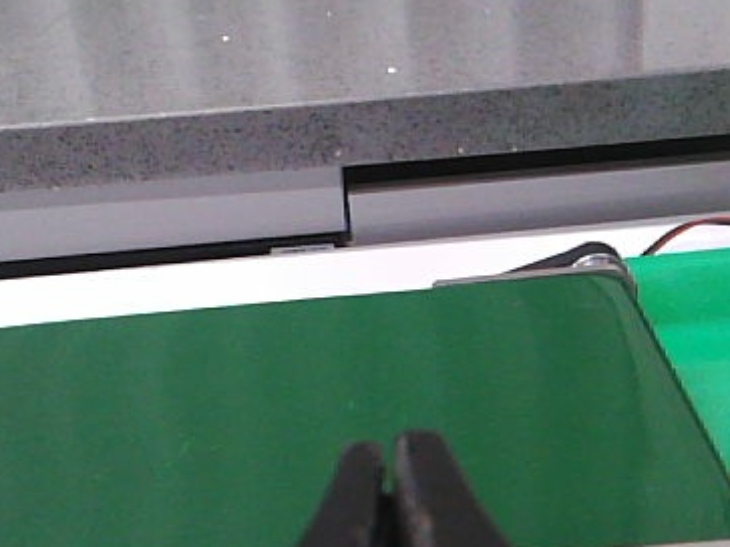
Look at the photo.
Question: How much distance separates the camera from the surface at <91, 256>?
1. 53.8 centimetres 2. 32.1 centimetres
Answer: 1. 53.8 centimetres

Question: What's the distance from my viewpoint to the green belt at <190, 451>?
1. 28.5 centimetres 2. 42.6 centimetres
Answer: 1. 28.5 centimetres

Question: Which is closer to where the photo was taken from, the surface at <230, 445> or the surface at <248, 230>?
1. the surface at <230, 445> 2. the surface at <248, 230>
Answer: 1. the surface at <230, 445>

Question: How much distance separates the camera from the surface at <278, 252>?
1. 122.7 centimetres 2. 81.0 centimetres 3. 53.4 centimetres 4. 186.1 centimetres
Answer: 3. 53.4 centimetres

Question: Please estimate how far the surface at <262, 481> lies from the green belt at <190, 451>.
1. 2.7 centimetres 2. 4.4 centimetres 3. 1.7 centimetres 4. 7.0 centimetres
Answer: 1. 2.7 centimetres

Question: How far is the surface at <67, 445> from me, looking through this camera?
1. 55.1 centimetres 2. 8.4 centimetres 3. 29.4 centimetres 4. 15.7 centimetres
Answer: 3. 29.4 centimetres

